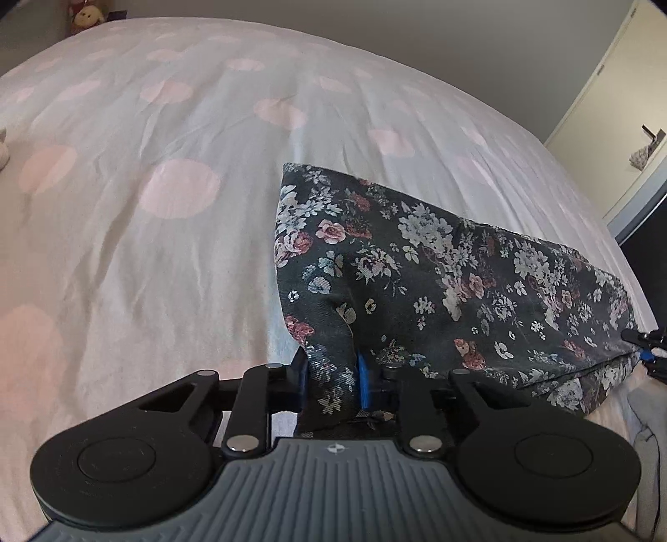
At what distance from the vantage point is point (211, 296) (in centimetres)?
17.0

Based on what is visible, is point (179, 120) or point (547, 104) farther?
point (547, 104)

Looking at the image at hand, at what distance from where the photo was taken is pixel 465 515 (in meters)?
0.038

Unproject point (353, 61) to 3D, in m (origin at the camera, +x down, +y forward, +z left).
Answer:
(-0.463, 0.551, -0.037)

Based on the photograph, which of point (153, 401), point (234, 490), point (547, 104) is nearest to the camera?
point (234, 490)

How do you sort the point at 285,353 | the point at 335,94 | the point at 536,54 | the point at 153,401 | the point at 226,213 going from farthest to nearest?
1. the point at 536,54
2. the point at 335,94
3. the point at 226,213
4. the point at 285,353
5. the point at 153,401

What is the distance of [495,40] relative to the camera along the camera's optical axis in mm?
1209

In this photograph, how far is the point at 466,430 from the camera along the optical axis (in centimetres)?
7.0

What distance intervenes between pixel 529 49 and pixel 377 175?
6.317ft

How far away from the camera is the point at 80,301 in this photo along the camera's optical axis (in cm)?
13.8

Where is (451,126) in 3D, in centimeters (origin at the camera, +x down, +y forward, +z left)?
(-26.5, 47.3, -20.2)

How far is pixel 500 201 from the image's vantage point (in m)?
0.362

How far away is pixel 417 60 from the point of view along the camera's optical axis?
139.2 centimetres

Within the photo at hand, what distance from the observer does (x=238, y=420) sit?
0.223 feet

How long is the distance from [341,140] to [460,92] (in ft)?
2.232

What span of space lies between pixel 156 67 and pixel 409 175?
0.391 meters

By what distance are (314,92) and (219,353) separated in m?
0.370

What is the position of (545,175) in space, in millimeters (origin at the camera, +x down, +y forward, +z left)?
(-226, 547, -462)

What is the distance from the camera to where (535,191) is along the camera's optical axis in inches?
17.46

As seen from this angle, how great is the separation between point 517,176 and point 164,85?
21.79 inches

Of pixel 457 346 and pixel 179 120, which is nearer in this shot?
pixel 457 346

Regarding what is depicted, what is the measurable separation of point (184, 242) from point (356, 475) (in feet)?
0.588
